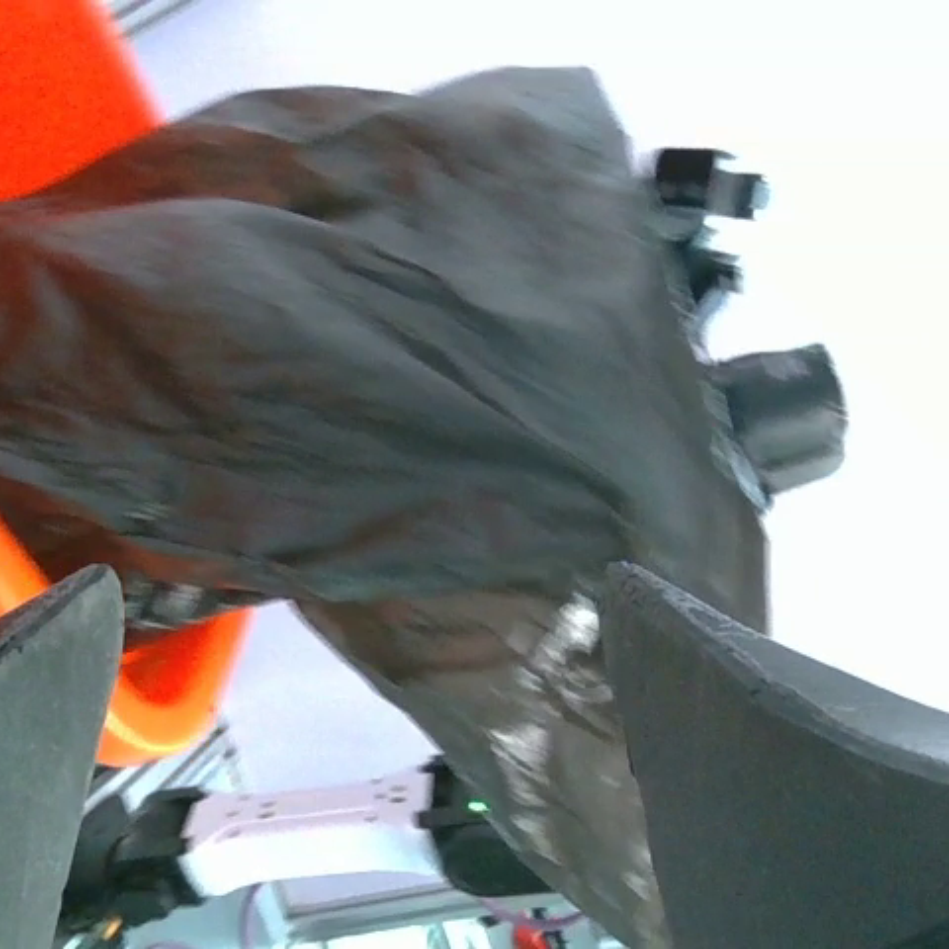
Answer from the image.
<question>Going 4 centimeters along the direction the fingers point: short of the bag at pixel (356, 416) still? (Y/N)</question>
<answer>Y</answer>
